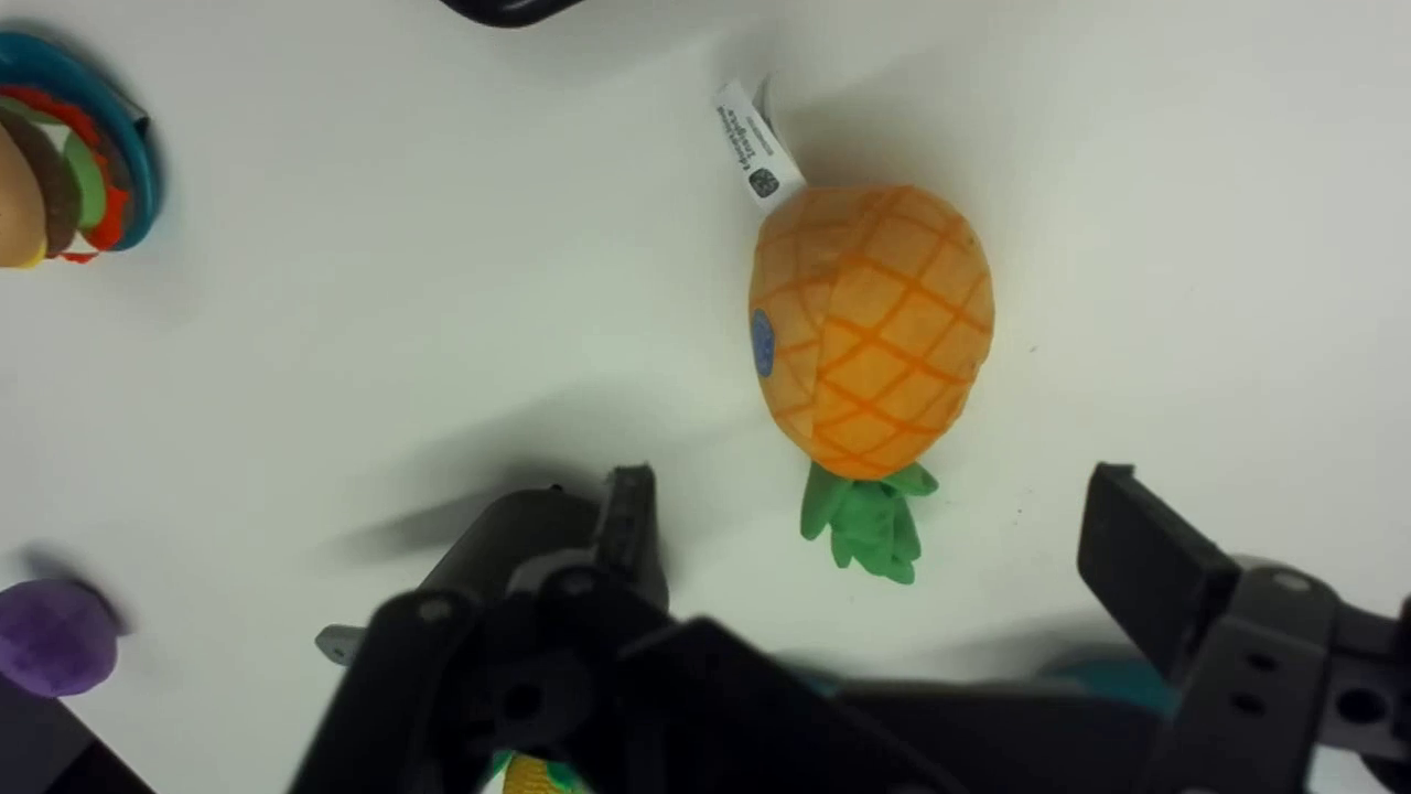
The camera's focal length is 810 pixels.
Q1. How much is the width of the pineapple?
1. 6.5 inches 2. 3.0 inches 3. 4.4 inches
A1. 2. 3.0 inches

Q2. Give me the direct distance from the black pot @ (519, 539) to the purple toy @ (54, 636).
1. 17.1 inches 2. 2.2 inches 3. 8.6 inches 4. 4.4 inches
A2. 1. 17.1 inches

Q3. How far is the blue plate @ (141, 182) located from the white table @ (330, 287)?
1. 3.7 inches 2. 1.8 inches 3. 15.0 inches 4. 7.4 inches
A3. 1. 3.7 inches

